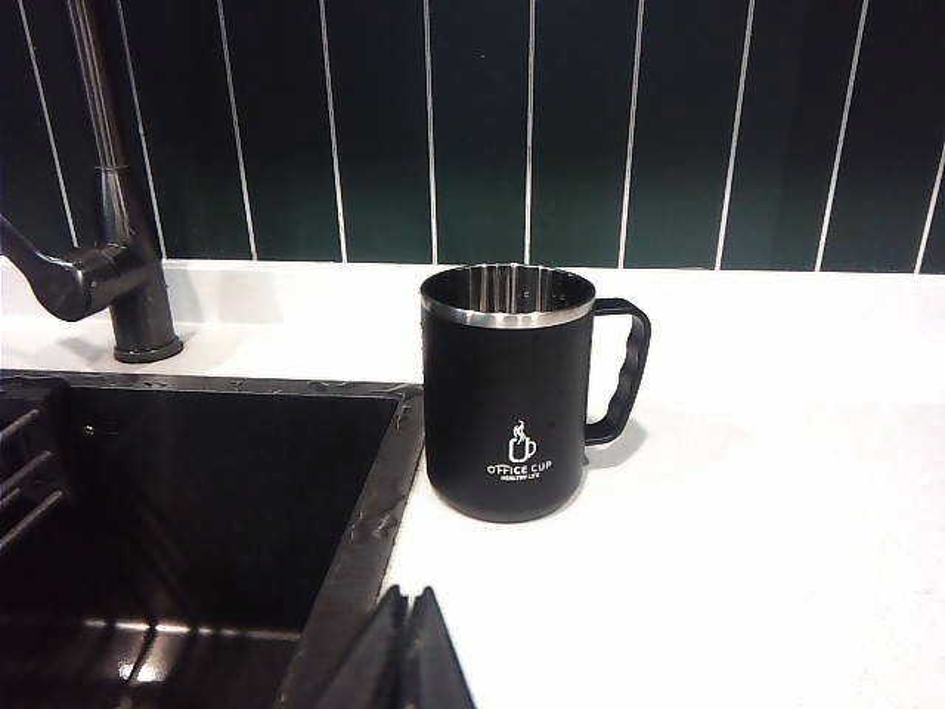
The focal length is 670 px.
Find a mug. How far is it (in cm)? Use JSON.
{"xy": [510, 396], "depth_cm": 29.9}
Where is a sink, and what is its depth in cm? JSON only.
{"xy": [194, 489], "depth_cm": 48.5}
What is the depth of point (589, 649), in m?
0.261
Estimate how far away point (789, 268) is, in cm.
54.1
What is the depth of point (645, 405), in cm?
44.7
